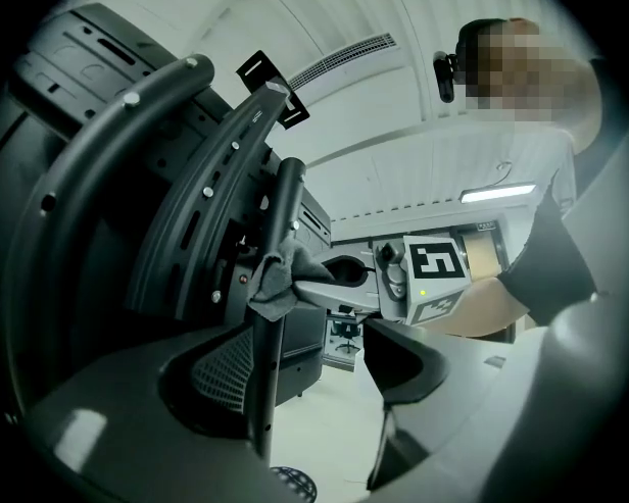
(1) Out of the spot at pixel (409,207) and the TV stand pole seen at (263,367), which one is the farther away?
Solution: the spot at pixel (409,207)
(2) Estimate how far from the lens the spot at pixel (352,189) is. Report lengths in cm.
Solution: approx. 229.1 centimeters
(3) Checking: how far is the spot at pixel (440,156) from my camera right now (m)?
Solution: approx. 1.414 meters
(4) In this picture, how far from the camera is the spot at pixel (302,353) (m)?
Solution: approx. 0.420 meters
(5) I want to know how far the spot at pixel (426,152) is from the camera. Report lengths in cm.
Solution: approx. 142.5 centimeters
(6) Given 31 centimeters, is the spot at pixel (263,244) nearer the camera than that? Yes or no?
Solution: yes
